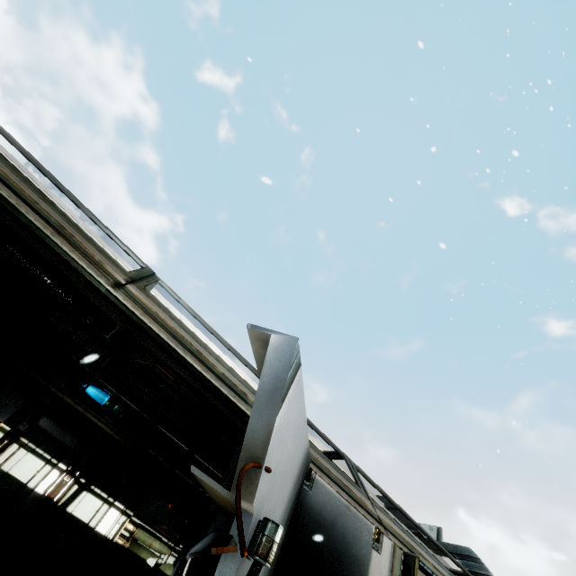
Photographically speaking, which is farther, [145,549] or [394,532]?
[145,549]

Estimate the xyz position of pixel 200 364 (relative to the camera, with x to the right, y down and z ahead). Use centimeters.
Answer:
(-74, 65, 242)

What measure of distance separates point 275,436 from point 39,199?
2571 millimetres

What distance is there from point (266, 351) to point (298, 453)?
2.72ft

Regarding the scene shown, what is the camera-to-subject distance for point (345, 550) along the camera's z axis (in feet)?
7.84

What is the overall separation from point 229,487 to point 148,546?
8909mm

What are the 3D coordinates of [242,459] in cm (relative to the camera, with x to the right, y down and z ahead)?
(-22, 83, 139)

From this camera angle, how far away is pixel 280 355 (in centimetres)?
149

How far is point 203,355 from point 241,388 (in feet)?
1.64

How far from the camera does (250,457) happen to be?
4.53 ft

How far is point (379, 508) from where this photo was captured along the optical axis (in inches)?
136

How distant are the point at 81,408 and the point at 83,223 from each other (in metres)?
4.90

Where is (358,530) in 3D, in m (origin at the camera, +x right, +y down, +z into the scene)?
(0.63, 2.15, 2.55)

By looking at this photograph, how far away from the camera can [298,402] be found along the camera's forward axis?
5.64 feet

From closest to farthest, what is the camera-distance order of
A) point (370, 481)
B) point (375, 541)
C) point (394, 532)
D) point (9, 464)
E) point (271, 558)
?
point (271, 558) < point (375, 541) < point (394, 532) < point (370, 481) < point (9, 464)

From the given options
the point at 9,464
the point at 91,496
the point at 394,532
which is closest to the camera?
the point at 394,532

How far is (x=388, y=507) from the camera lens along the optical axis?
22.3 feet

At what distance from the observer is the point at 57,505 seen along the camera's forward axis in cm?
709

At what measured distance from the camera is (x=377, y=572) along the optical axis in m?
2.51

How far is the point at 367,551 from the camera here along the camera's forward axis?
253cm

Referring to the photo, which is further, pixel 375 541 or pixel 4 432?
pixel 4 432

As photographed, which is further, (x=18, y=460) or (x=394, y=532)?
(x=18, y=460)

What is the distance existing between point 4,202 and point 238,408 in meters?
2.16
